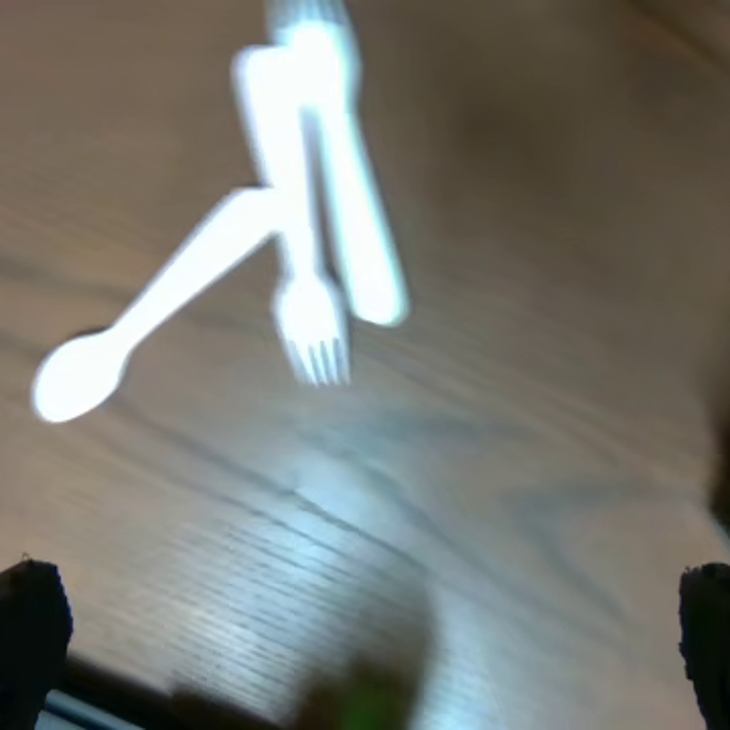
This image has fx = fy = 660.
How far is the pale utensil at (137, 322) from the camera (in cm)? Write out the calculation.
Actual size ≈ 16.6 cm
Opposite edges: (37, 412), (277, 199)
Size in pixels = √((277 − 37)² + (412 − 199)²) = 321 px
Distance from the camera = focal length × actual size / size in pixels = 660 × 16.6 / 321 = 34.1 cm
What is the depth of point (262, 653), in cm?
33.7
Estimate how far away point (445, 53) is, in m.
0.300
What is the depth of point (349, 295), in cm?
31.5
